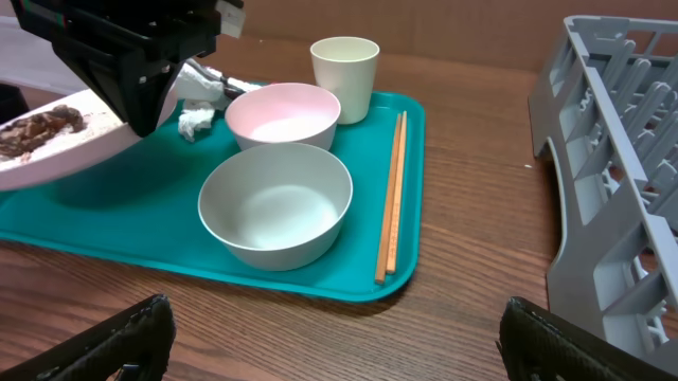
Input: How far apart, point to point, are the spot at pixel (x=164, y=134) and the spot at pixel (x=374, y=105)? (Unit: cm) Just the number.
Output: 26.9
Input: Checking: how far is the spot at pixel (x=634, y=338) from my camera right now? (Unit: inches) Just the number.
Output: 6.5
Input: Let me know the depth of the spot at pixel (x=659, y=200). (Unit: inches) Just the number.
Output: 11.1
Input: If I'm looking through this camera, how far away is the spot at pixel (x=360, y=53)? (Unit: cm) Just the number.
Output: 40.3
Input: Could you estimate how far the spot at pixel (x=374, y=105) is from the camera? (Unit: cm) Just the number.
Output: 45.8
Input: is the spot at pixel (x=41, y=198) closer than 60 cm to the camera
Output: yes
